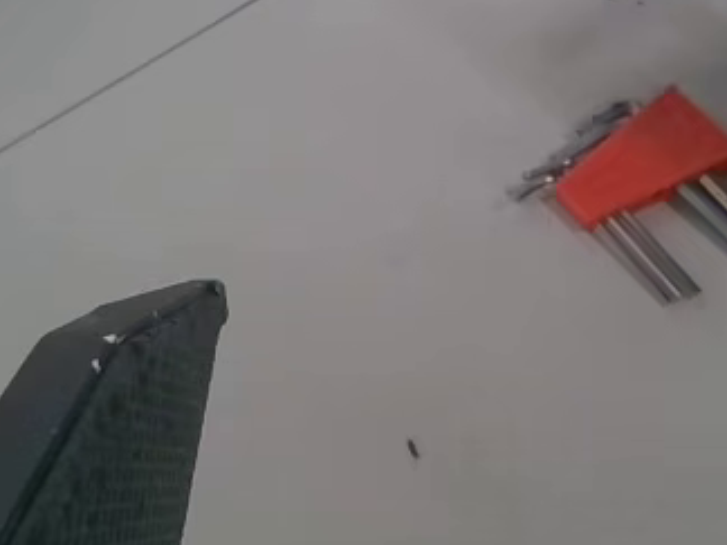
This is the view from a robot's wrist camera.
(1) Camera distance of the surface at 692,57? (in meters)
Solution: 0.258 m.
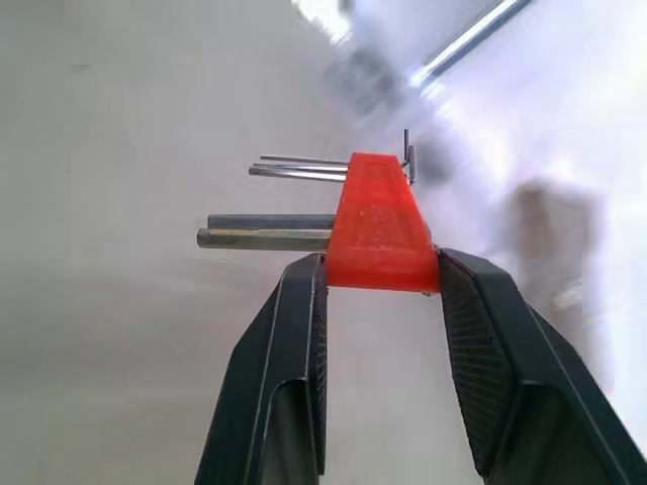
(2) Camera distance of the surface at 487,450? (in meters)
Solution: 0.066 m.
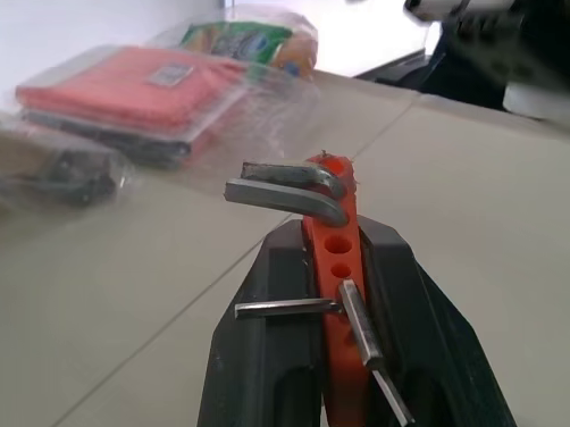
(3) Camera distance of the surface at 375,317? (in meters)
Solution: 0.066 m.
